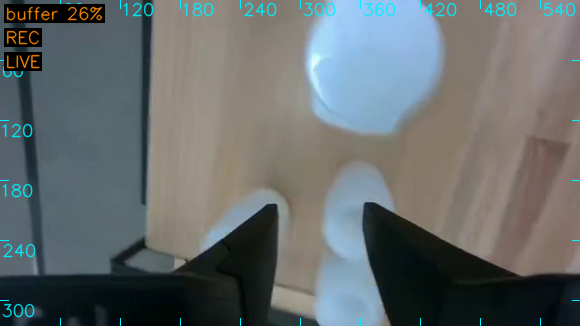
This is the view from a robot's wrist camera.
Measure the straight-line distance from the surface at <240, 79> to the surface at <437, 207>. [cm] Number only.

25.5

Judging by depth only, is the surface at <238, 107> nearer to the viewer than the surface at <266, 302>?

no

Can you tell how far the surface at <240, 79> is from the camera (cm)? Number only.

18.0

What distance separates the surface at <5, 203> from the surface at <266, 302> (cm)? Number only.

197.6

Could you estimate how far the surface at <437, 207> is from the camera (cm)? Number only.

31.9

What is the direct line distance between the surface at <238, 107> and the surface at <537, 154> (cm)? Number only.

29.5

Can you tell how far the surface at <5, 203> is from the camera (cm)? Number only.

144.5

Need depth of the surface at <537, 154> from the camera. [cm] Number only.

28.7

